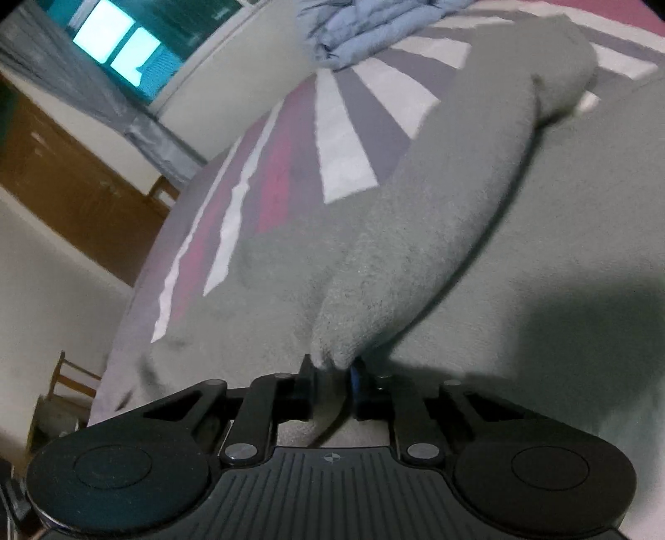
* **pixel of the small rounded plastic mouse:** No small rounded plastic mouse in view
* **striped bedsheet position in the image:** (345, 150)
